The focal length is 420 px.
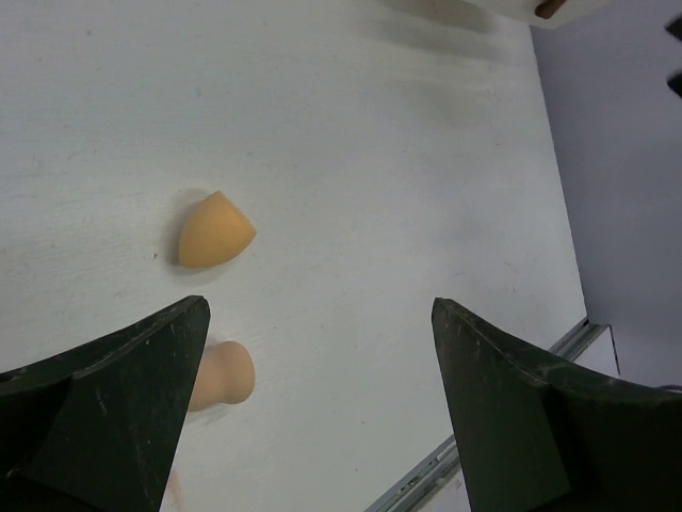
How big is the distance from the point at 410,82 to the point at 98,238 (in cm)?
35.1

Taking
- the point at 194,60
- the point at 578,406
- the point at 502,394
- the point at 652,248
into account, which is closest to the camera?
the point at 578,406

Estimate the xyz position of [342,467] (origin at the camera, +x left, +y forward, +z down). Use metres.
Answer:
(-0.008, 0.339, 0.169)

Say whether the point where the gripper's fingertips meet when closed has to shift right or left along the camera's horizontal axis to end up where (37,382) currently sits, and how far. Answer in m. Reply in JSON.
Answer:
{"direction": "left", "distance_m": 0.047}

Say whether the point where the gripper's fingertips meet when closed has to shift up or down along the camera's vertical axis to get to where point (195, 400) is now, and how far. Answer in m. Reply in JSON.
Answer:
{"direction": "down", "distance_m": 0.064}

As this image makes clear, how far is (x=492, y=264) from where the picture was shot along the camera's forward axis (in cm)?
52.2

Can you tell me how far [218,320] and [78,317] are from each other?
0.084 metres

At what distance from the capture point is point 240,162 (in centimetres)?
30.5

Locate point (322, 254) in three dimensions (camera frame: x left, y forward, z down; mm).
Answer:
(9, 346, -5)

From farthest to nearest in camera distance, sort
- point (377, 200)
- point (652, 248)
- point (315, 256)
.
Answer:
point (652, 248) > point (377, 200) > point (315, 256)

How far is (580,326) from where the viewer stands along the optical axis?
0.715 m

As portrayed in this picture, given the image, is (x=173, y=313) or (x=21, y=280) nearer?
(x=173, y=313)

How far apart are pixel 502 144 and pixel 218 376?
49.5cm

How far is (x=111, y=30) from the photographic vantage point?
0.255 m

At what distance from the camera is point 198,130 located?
0.286 m

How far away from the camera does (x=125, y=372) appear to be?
94 mm

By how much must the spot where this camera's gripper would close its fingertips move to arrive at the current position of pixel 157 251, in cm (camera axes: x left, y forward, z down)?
(10.4, 11.1, -2.2)

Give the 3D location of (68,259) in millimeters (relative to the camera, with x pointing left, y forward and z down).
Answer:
(146, 229, 0)

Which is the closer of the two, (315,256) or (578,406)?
(578,406)

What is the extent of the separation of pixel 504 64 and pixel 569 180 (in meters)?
0.265

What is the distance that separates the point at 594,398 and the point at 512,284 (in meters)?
0.527

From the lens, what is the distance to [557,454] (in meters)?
0.065

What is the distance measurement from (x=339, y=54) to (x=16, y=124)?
0.265 meters

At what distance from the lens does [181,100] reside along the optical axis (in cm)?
28.0

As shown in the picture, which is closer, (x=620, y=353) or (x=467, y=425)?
(x=467, y=425)

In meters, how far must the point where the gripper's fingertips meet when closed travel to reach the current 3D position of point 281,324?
0.171

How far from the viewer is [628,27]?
0.635 meters
